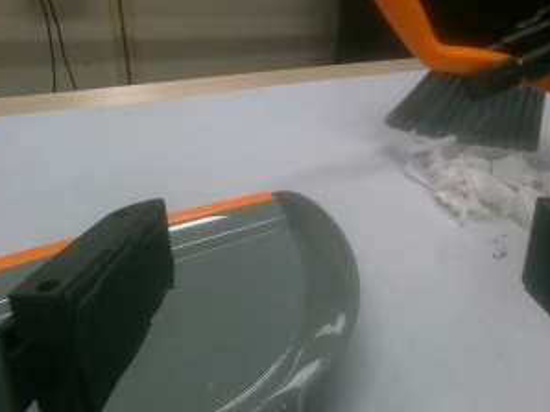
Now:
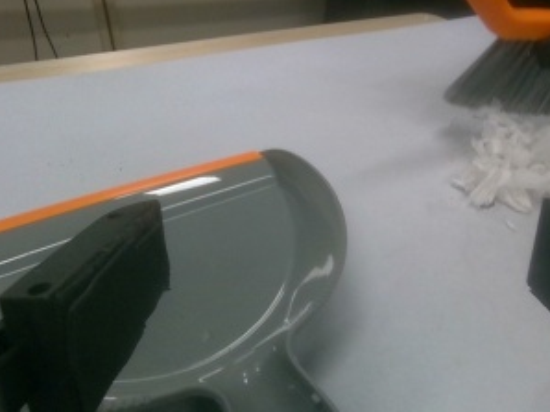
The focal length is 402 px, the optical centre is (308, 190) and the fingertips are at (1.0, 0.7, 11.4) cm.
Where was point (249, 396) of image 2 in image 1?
out of view
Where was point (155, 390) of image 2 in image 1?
out of view
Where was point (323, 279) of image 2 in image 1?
[335, 335]
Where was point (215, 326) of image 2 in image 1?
[220, 376]
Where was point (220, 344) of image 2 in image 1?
[226, 397]
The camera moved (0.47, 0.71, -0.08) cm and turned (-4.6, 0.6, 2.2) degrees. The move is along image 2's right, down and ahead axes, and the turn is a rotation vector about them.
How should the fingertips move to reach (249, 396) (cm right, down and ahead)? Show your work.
Same point in image 1: out of view, so can't triangulate
Estimated depth ~ 15.2 cm
Right of the camera = (x - centre x) * depth / focal length = (249 - 308) * 15.2 / 402 = -2.2 cm
Down from the camera = (y - centre y) * depth / focal length = (396 - 190) * 15.2 / 402 = 7.8 cm
Offset = (right, down, depth) - fingertips = (-2.2, 7.8, 15.2) - (1.0, 0.7, 11.4) = (-3.2, 7.1, 3.8) cm
Between the fingers? no
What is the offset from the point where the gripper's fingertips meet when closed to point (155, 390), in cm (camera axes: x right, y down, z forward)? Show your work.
Same point in image 1: out of view, so can't triangulate
Estimated depth ~ 15.0 cm
Right of the camera = (x - centre x) * depth / focal length = (155 - 308) * 15.0 / 402 = -5.7 cm
Down from the camera = (y - centre y) * depth / focal length = (390 - 190) * 15.0 / 402 = 7.5 cm
Offset = (right, down, depth) - fingertips = (-5.7, 7.5, 15.0) - (1.0, 0.7, 11.4) = (-6.7, 6.8, 3.6) cm
Between the fingers? no
